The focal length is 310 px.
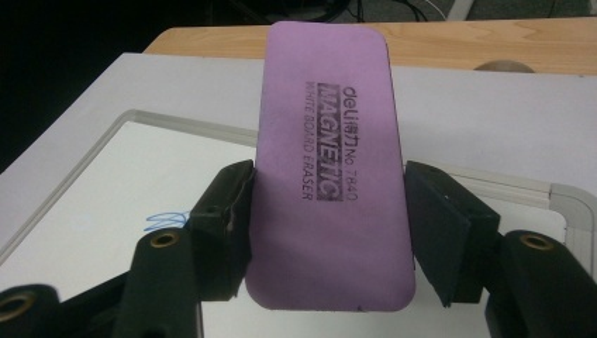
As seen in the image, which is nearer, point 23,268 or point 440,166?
point 440,166

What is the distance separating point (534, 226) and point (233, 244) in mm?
174

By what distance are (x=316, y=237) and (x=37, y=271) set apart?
0.317 metres

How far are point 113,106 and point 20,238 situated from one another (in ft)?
0.648

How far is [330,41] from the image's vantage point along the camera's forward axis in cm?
11.8

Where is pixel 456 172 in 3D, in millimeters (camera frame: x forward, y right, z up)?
(199, 104, -3)

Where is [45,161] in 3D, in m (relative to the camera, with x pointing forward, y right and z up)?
(0.400, -0.332, 0.010)

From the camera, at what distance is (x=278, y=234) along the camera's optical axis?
89mm

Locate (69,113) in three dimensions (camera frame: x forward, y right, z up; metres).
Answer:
(0.459, -0.345, 0.084)

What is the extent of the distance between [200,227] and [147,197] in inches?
9.63

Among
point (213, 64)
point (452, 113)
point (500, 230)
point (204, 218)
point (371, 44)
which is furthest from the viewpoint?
point (213, 64)

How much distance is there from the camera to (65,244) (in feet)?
0.933

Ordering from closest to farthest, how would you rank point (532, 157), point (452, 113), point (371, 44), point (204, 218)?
point (204, 218) < point (371, 44) < point (532, 157) < point (452, 113)

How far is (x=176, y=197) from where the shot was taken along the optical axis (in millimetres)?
270

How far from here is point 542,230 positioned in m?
0.165

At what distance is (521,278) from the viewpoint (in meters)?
0.055

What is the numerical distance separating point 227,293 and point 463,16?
57.71 inches

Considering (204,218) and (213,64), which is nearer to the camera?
(204,218)

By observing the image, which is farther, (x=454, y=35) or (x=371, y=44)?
(x=454, y=35)

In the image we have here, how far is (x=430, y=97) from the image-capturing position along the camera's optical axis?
25.5 centimetres

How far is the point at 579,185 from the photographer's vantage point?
18.1cm

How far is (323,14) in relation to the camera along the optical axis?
5.319 ft

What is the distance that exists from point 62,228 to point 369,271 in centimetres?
33.1

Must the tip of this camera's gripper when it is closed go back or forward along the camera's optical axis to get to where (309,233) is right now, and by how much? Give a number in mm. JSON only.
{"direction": "back", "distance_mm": 24}

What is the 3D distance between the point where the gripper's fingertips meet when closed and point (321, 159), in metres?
0.019

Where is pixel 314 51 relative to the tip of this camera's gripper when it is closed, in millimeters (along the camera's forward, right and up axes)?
(3, -3, 51)

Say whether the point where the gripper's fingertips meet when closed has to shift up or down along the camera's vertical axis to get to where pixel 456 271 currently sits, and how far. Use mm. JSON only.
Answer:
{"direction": "down", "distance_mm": 17}
